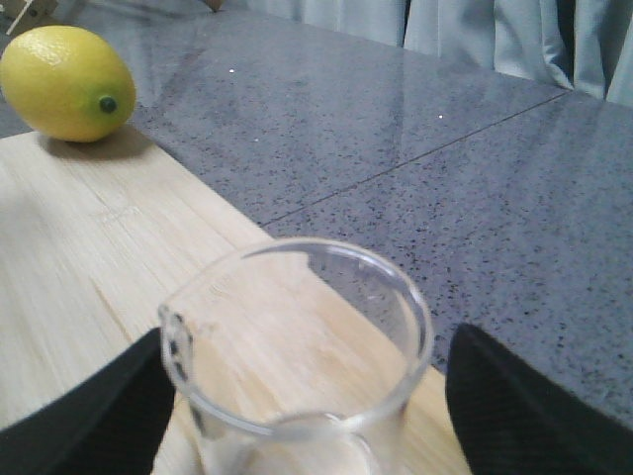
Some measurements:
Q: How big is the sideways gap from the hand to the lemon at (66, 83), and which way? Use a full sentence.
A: Centering the tool tip on the lemon at (66, 83) calls for a sideways translation of 5.1 in to the left.
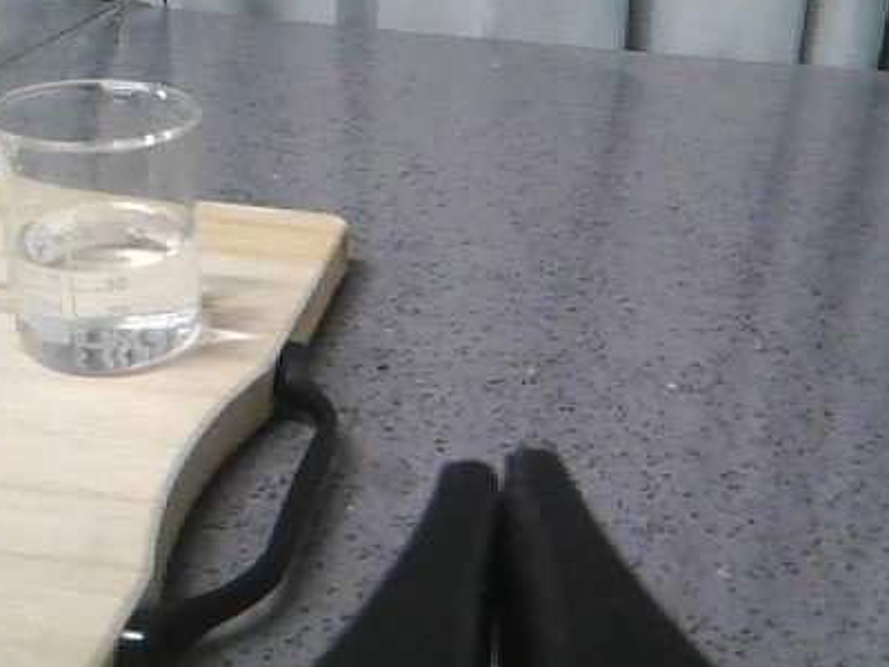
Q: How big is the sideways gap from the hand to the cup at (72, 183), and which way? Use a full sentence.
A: Centering the tool tip on the cup at (72, 183) calls for a sideways translation of 3.9 in to the left.
